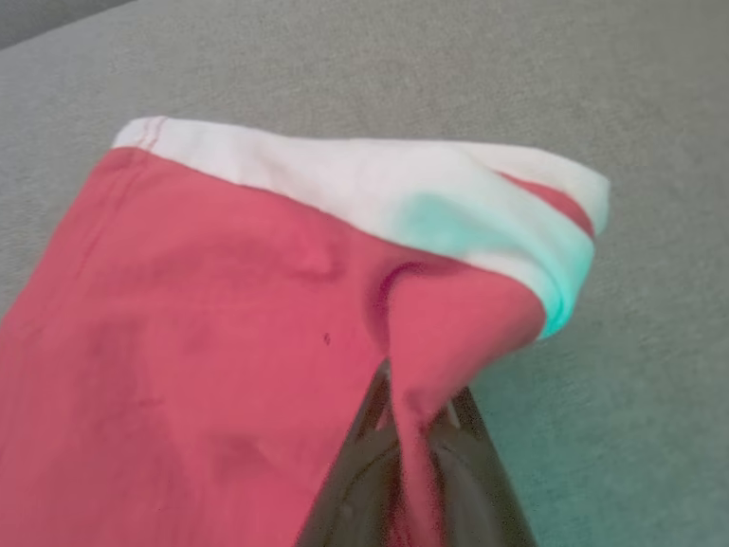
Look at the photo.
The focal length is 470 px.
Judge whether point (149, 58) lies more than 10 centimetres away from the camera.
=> Yep
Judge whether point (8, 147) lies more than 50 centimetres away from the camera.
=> Nope
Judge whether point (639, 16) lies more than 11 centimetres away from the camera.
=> Yep
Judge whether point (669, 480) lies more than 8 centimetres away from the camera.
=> Yep
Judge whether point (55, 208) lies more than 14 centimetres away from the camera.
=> Yep
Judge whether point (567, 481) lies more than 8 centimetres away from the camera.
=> Yep
